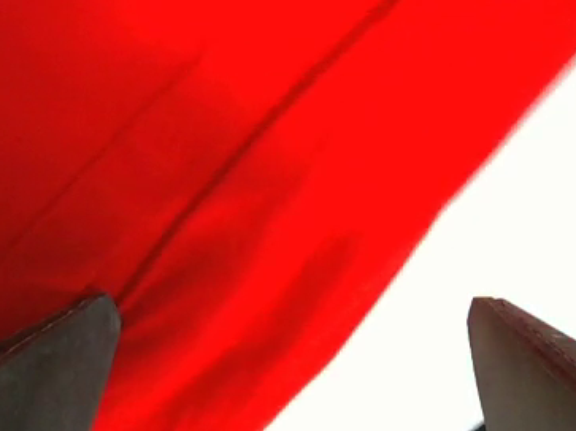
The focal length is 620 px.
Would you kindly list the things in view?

In view are a red cloth, a white surface, two greyish gripper fingers and a small dark object at the bottom edge.

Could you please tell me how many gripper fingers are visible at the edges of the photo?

There are two gripper fingers visible.

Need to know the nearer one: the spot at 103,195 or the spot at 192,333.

The spot at 103,195

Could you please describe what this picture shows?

It shows a close, blurry view of creased red fabric over a bright white surface, with the gripper's fingers at the lower left and right.

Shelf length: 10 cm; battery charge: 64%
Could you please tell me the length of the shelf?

10 cm

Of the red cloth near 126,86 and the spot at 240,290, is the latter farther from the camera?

Yep

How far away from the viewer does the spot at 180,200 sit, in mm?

Around 151 millimeters

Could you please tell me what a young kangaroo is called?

A joey

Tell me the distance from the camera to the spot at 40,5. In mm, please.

Around 113 millimeters

